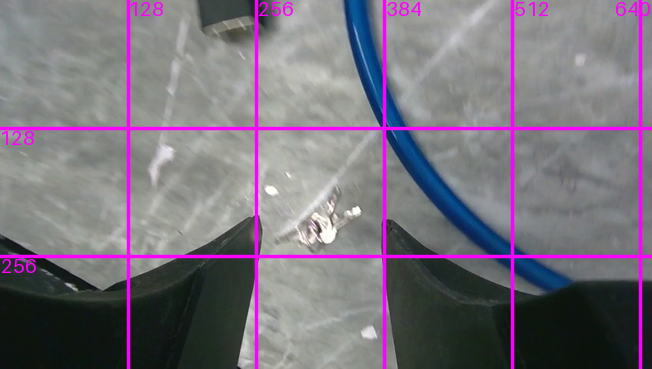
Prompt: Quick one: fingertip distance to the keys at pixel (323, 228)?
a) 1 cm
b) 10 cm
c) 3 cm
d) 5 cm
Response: d

